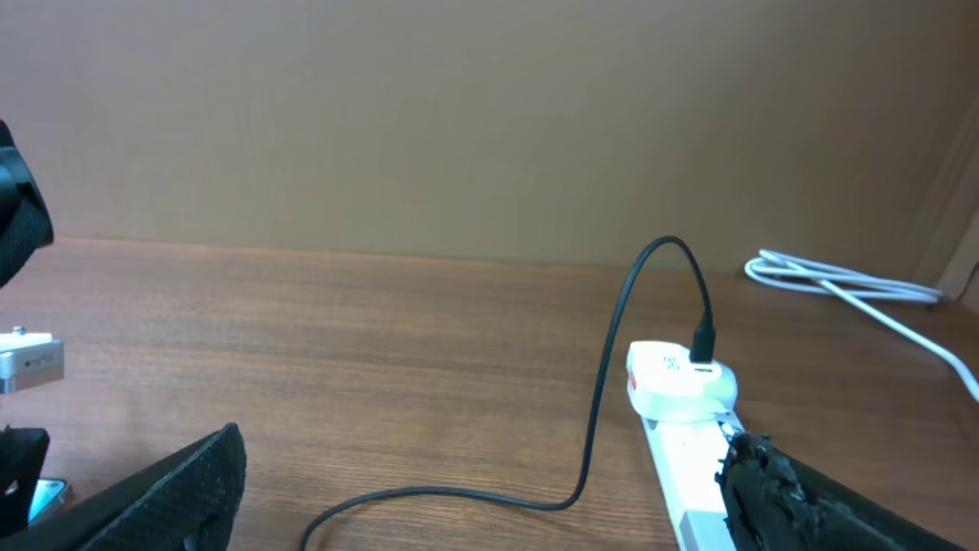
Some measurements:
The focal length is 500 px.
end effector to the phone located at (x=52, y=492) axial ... 13.8 centimetres
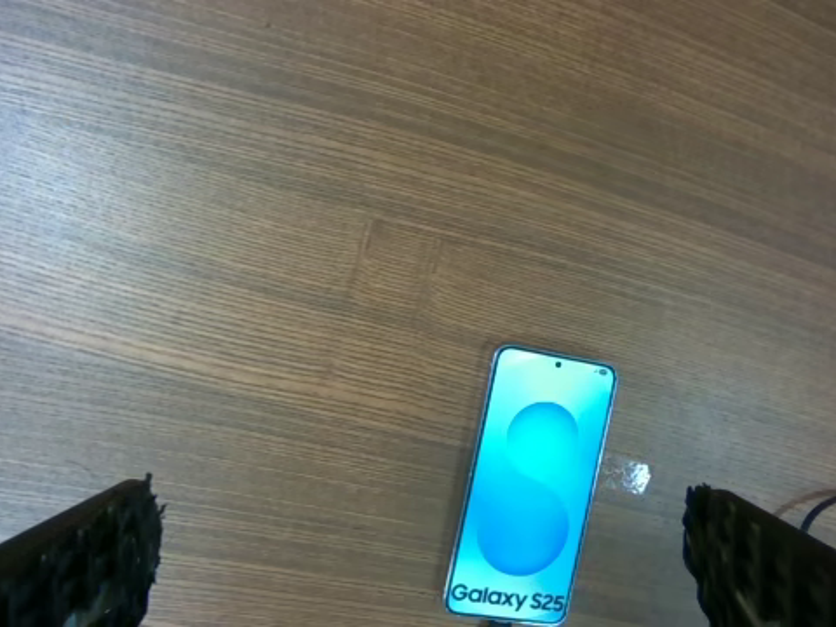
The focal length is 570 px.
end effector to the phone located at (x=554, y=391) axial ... 18.2 centimetres
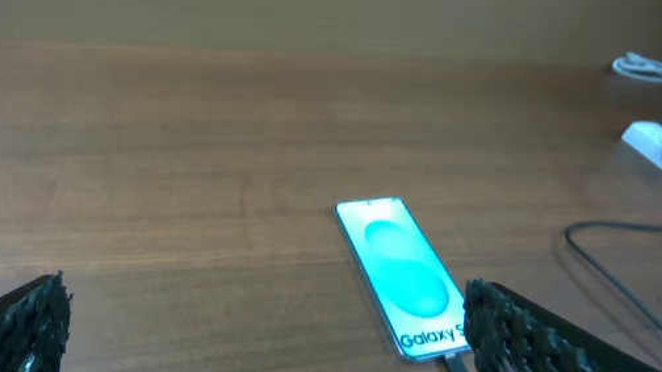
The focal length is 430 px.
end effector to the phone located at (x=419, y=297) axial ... 16.9 centimetres
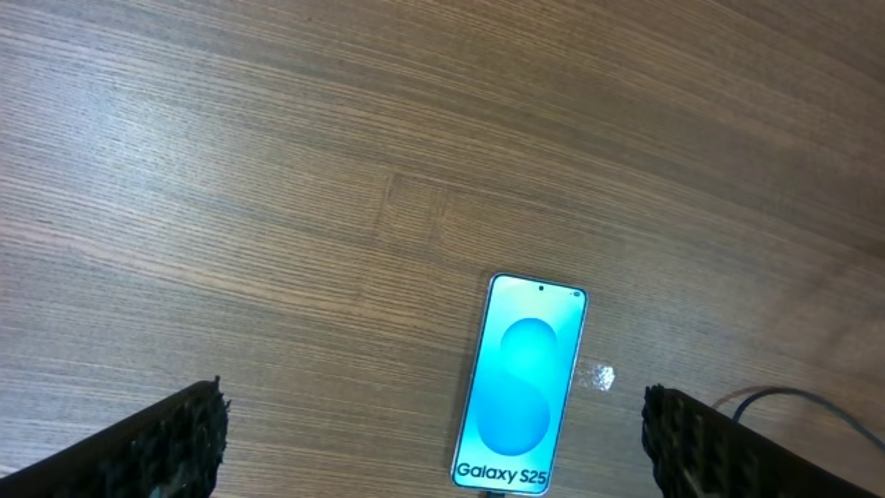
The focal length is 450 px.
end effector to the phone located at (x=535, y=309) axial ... 18.2 centimetres
